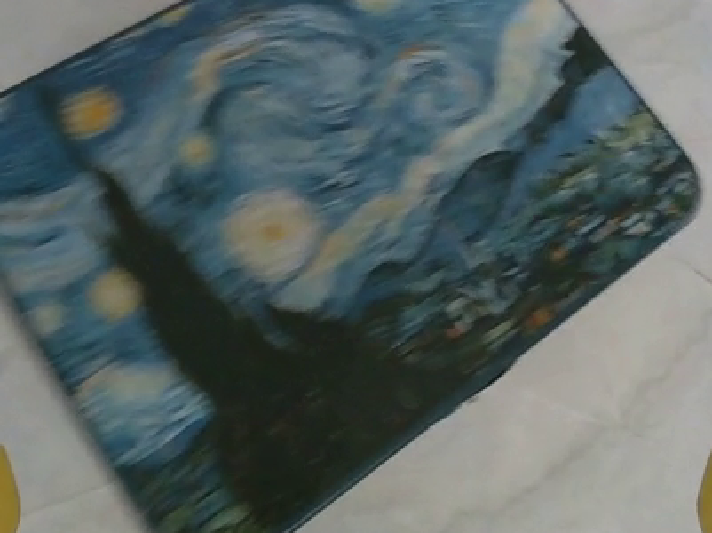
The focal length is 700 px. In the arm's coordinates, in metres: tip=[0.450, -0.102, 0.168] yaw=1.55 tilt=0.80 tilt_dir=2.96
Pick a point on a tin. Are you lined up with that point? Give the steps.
Tin: at (327, 215)
Going straight down, the gripper lands at: (304, 472)
Error right in the image ≈ 0.005 m
Error up in the image ≈ 0.061 m
Image right, in the arm's axes = (cos(yaw), sin(yaw)) = (cos(1.55), sin(1.55)) = (0.021, 1.000)
Image up, in the arm's axes = (-sin(yaw), cos(yaw)) = (-1.000, 0.021)
Move = error right × image right + error up × image up = 0.005 × (0.021, 1.000) + 0.061 × (-1.000, 0.021) = (-0.061, 0.006) m
New position = tip + move = (0.450, -0.102) + (-0.061, 0.006) = (0.389, -0.096) m
Distance to move = √((-0.061)² + 0.006²) = 0.061 m
Lined up (within 0.02 m)? 0.061 ≥ 0.02, so no
